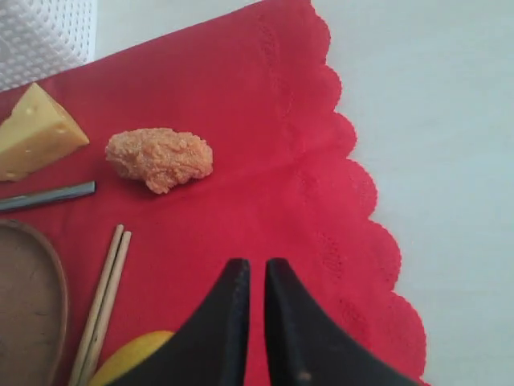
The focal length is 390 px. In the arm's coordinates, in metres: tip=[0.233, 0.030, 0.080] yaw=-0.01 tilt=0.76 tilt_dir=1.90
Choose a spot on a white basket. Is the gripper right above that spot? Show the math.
White basket: pixel (46, 35)
Going straight down, the gripper lands at: (260, 289)
Gap right in the image ≈ -0.179 m
Gap up in the image ≈ 0.185 m
Image right, in the arm's axes = (cos(yaw), sin(yaw)) = (cos(-0.01), sin(-0.01)) = (1.000, -0.010)
Image up, in the arm's axes = (-sin(yaw), cos(yaw)) = (0.010, 1.000)
Move = gap right * image right + gap up * image up = -0.179 * (1.000, -0.010) + 0.185 * (0.010, 1.000) = (-0.177, 0.187) m
Goal = tip + move = (0.233, 0.030) + (-0.177, 0.187) = (0.056, 0.217) m
Distance to move = sqrt((-0.177)^2 + 0.187^2) = 0.257 m
Lined up (within 0.02 m)? 0.257 >= 0.02, so no
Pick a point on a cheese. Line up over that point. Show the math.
Cheese: pixel (40, 133)
Going straight down, the gripper lands at: (260, 289)
Gap right in the image ≈ -0.176 m
Gap up in the image ≈ 0.110 m
Image right, in the arm's axes = (cos(yaw), sin(yaw)) = (cos(-0.01), sin(-0.01)) = (1.000, -0.010)
Image up, in the arm's axes = (-sin(yaw), cos(yaw)) = (0.010, 1.000)
Move = gap right * image right + gap up * image up = -0.176 * (1.000, -0.010) + 0.110 * (0.010, 1.000) = (-0.175, 0.112) m
Goal = tip + move = (0.233, 0.030) + (-0.175, 0.112) = (0.058, 0.142) m
Distance to move = sqrt((-0.175)^2 + 0.112^2) = 0.208 m
Lined up to begin with (within 0.02 m)? 0.208 >= 0.02, so no
